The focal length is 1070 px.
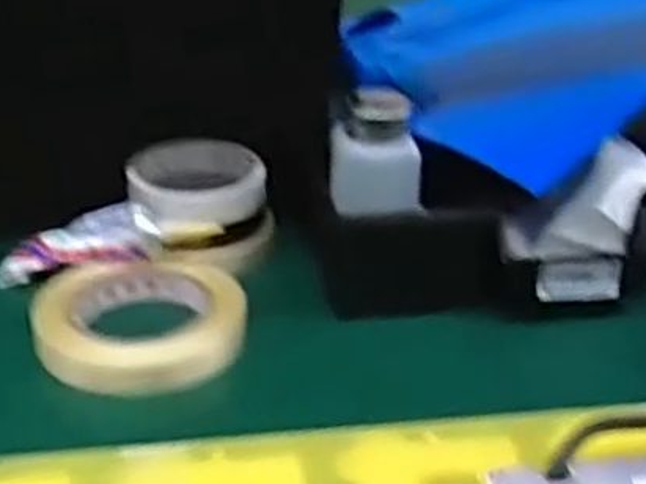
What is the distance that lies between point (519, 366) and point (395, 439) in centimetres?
32.6

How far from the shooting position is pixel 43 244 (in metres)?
0.70

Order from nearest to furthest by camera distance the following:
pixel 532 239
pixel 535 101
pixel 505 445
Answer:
pixel 505 445 < pixel 532 239 < pixel 535 101

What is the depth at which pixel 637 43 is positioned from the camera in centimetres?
91.2

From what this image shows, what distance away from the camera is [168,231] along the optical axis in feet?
2.21

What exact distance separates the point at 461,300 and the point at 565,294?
65 millimetres

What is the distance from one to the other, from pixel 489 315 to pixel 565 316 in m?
0.05

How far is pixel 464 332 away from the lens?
661mm

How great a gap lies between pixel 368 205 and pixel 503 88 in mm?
335

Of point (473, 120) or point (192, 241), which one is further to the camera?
point (473, 120)

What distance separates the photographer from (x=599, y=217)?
67.6cm

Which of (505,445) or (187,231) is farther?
(187,231)

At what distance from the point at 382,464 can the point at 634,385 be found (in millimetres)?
360

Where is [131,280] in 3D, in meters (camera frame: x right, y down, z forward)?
(-0.120, 0.024, 0.683)

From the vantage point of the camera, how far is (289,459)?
33.8cm

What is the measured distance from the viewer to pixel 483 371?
2.160 ft

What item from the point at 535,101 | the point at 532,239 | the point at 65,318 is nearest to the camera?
the point at 65,318

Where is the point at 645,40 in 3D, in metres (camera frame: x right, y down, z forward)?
(0.279, -0.175, 0.909)

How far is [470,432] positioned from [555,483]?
4.2 cm

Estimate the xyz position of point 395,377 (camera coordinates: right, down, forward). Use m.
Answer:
(0.045, 0.084, 0.663)

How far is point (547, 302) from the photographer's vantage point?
658 mm

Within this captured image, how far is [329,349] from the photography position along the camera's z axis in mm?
664

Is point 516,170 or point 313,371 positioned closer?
point 313,371
